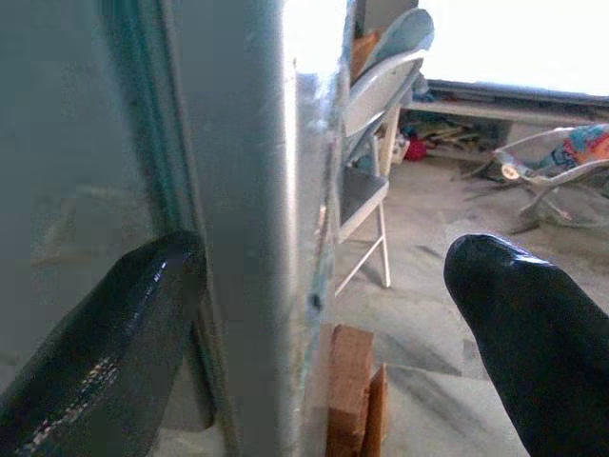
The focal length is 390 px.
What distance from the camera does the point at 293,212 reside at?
0.108 meters

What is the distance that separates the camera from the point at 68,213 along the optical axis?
104mm

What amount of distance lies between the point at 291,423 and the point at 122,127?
13.6 centimetres

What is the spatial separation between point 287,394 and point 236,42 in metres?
0.126

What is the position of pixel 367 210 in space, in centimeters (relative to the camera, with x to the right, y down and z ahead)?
(14.9, -4.5, 99.6)

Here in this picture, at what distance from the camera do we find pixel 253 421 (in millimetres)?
162

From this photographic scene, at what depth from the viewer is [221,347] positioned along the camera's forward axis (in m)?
0.132

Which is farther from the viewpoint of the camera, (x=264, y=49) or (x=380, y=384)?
(x=380, y=384)

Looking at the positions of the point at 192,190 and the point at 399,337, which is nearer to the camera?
the point at 192,190

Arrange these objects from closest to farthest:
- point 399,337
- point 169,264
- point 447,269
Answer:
point 169,264, point 447,269, point 399,337

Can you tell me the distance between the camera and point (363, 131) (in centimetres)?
100.7

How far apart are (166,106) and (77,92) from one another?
0.020 meters

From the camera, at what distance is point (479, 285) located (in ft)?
0.289

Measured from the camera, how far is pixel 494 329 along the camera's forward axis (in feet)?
0.269

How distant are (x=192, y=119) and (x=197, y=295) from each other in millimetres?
42

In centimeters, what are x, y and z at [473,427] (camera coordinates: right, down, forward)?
(39.0, 47.4, 92.3)

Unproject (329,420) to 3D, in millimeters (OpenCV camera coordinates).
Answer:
(41, 389, 788)

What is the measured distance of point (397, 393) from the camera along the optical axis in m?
0.977

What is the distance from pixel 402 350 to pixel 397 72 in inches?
28.03

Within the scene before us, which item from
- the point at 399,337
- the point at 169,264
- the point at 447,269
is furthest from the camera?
the point at 399,337

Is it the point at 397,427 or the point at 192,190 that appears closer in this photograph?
the point at 192,190

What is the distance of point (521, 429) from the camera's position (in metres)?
0.073
